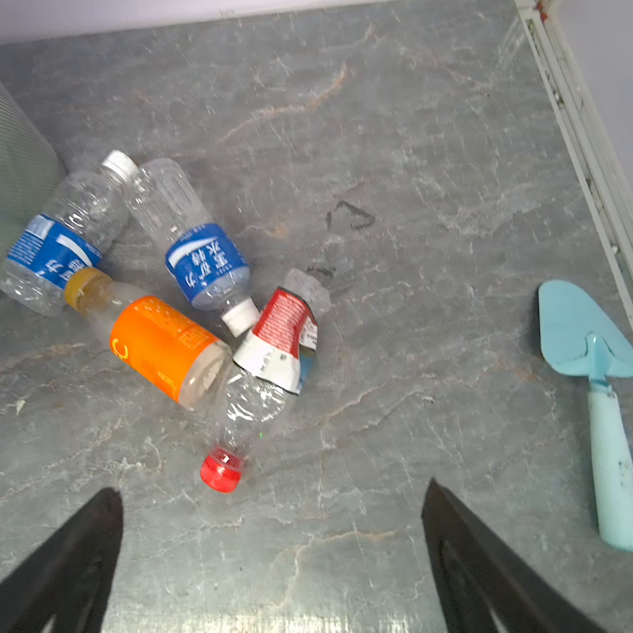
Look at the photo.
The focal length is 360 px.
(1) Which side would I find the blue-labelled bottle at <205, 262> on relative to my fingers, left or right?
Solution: Left
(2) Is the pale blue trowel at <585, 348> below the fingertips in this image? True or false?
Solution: False
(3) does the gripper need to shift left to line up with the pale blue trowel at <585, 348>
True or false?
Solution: False
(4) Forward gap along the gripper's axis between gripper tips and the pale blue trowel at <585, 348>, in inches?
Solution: 6.8in
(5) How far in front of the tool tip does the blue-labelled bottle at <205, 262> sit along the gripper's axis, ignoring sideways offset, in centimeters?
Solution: 21.9cm
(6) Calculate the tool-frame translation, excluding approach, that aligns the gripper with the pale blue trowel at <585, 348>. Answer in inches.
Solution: Right: 9.9in / down: 2.7in
